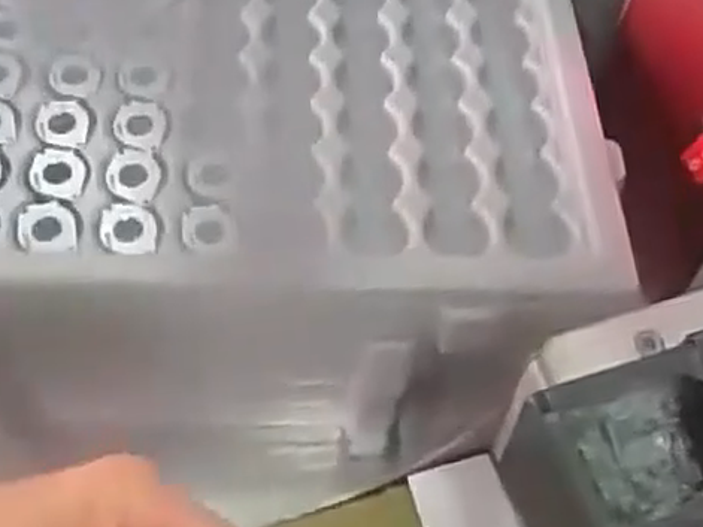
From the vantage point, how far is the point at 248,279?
0.424 meters

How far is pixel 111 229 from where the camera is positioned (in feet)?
1.434

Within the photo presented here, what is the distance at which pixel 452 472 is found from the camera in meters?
0.457

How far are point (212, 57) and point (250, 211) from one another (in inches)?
3.68

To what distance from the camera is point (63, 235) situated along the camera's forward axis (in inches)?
17.13

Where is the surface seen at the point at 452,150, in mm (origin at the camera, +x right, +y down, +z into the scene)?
(47, -54, 478)

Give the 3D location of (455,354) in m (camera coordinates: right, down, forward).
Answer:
(0.044, 0.038, 0.445)

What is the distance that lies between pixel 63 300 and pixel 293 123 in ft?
0.448

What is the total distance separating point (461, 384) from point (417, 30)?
18.7 cm

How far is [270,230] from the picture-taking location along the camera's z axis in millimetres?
442

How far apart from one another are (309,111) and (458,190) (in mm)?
81

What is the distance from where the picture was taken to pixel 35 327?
0.433 m

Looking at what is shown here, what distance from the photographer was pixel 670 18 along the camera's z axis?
47.6 cm

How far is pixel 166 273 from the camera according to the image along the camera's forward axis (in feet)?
1.383

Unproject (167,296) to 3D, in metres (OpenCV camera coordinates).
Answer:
(-0.077, 0.013, 0.425)

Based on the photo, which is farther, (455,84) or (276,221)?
(455,84)

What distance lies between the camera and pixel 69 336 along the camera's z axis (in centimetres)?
43.9

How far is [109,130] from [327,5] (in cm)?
13.8

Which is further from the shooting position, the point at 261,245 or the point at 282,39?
the point at 282,39

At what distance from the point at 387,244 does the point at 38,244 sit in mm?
150
